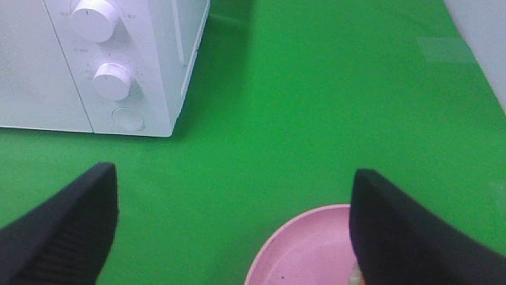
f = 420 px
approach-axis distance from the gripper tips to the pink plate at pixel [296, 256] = 7.7in
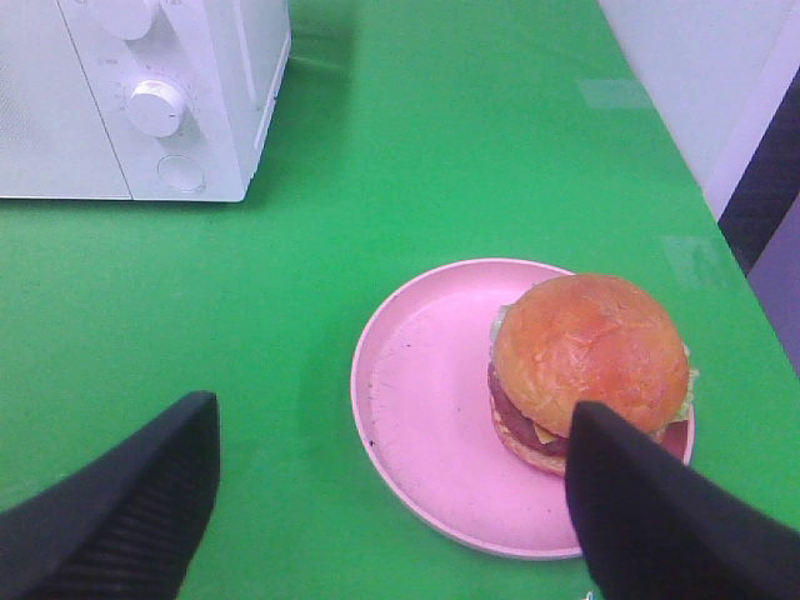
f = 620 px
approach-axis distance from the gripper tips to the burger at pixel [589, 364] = 6.9in
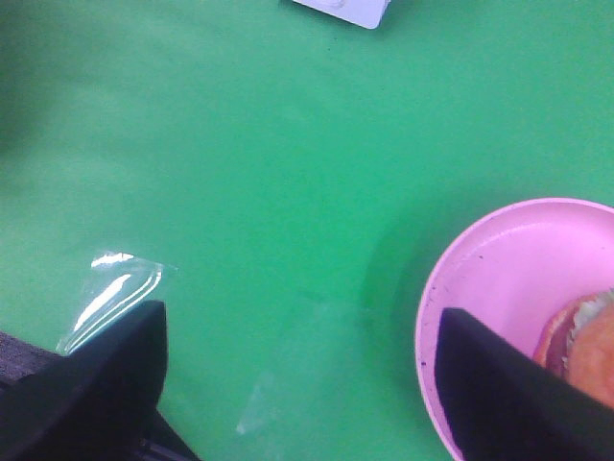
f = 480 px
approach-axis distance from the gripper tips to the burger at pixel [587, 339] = 4.9in
